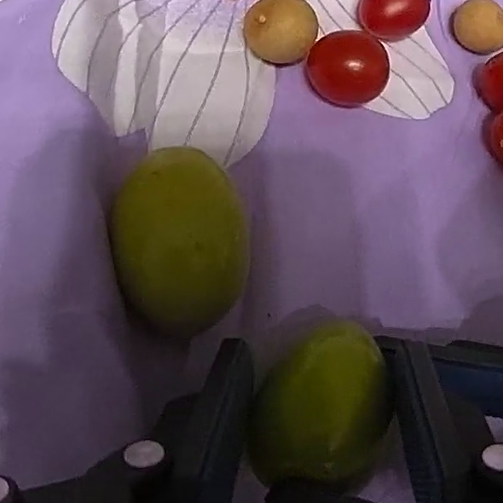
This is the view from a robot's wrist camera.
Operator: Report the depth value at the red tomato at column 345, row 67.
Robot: 170 millimeters
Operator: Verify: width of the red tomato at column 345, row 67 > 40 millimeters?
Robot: no
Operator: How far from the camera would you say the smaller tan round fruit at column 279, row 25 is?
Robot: 167 millimeters
